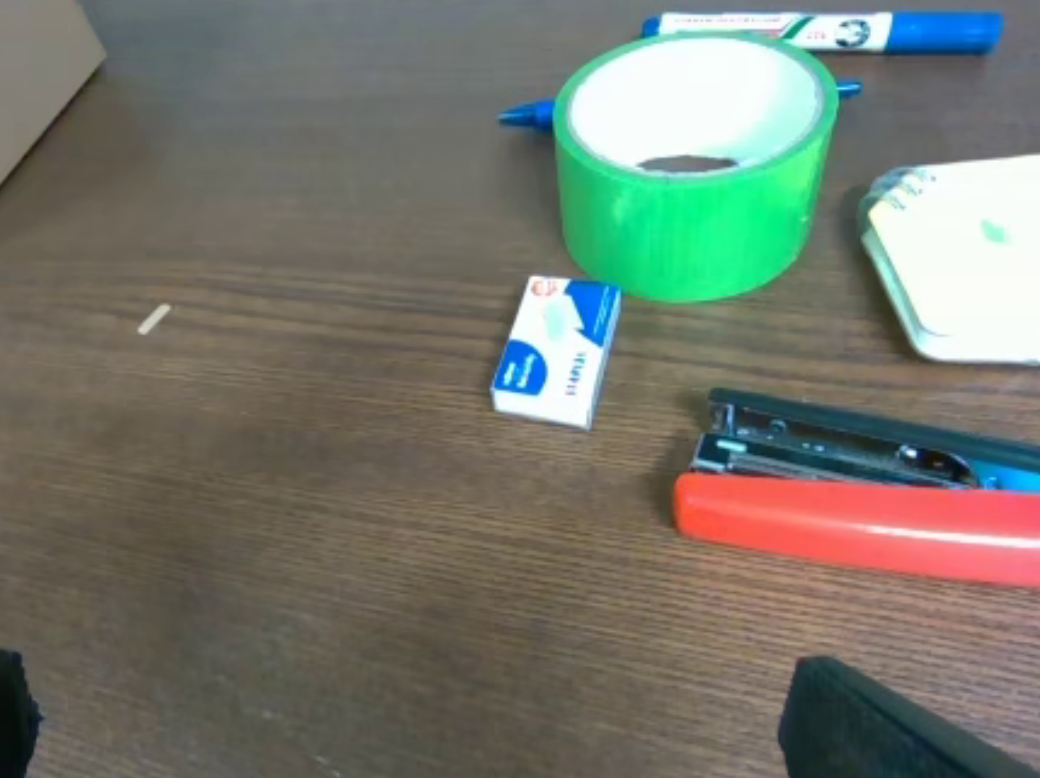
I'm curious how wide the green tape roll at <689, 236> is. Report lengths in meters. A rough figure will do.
Looks like 0.08 meters.
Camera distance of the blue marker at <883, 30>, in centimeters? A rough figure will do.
33 centimeters or so.
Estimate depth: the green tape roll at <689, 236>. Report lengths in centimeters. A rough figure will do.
25 centimeters.
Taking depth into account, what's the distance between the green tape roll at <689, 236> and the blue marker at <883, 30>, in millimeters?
About 166 millimeters apart.
